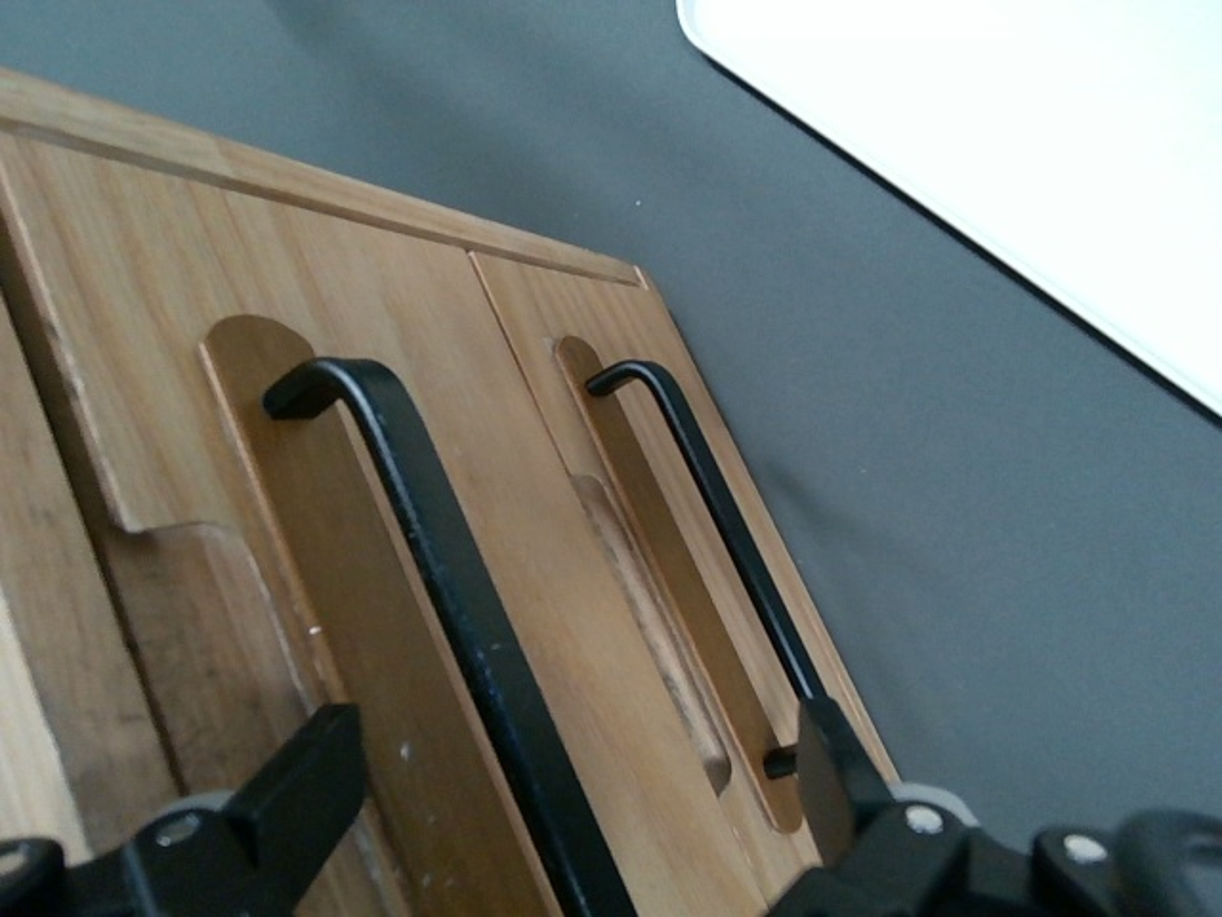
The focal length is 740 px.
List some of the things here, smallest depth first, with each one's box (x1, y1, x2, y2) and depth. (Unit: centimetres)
- wooden cabinet: [0, 75, 888, 915]; 14.4 cm
- white panel: [678, 0, 1222, 413]; 31.8 cm

